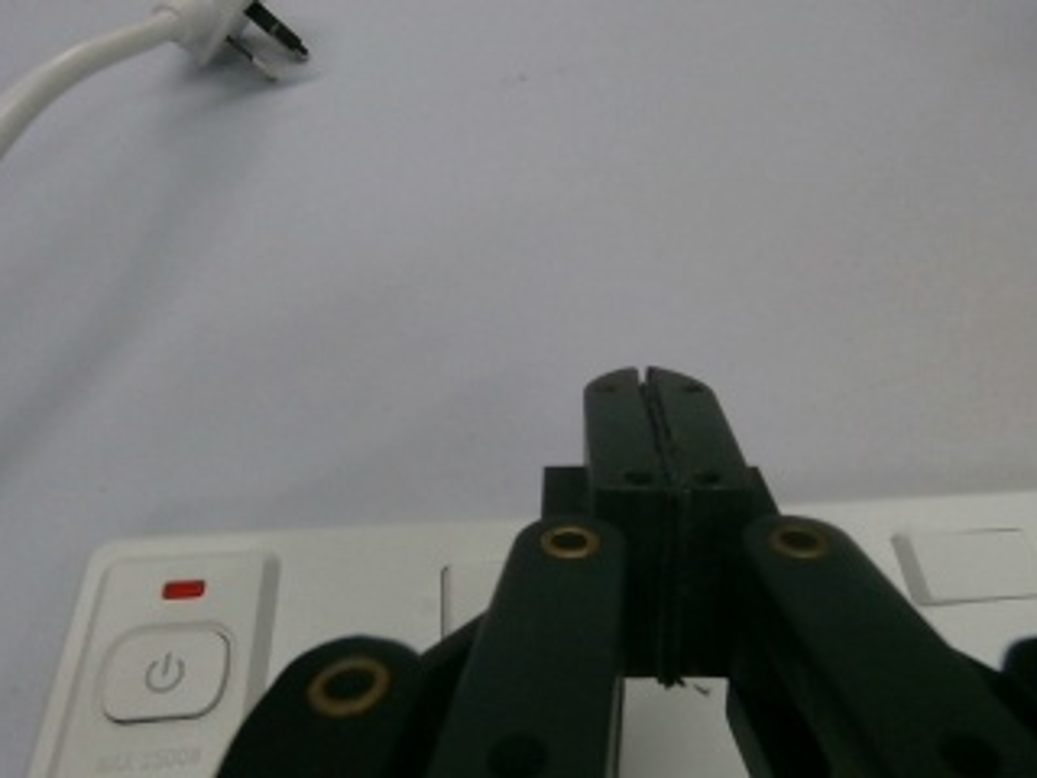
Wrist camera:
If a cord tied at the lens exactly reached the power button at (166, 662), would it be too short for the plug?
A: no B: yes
B
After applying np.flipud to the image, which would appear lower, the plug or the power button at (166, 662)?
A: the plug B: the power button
A
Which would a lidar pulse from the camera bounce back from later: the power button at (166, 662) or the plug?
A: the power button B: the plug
B
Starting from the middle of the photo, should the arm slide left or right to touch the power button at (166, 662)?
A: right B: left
B
